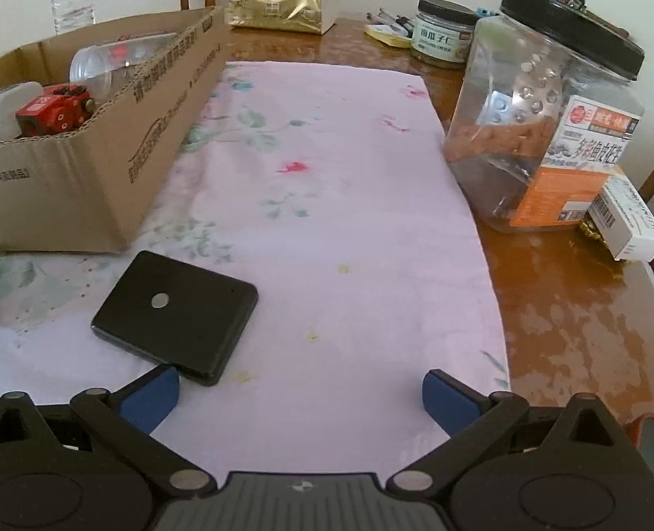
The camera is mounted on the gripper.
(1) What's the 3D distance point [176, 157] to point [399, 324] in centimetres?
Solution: 18.0 cm.
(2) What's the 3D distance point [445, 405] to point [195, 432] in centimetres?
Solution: 9.3 cm.
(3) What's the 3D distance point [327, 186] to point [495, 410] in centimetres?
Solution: 17.2 cm.
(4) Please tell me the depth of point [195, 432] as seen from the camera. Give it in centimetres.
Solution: 13.1 cm.
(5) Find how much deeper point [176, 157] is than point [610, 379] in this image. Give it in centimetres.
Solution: 7.3 cm.
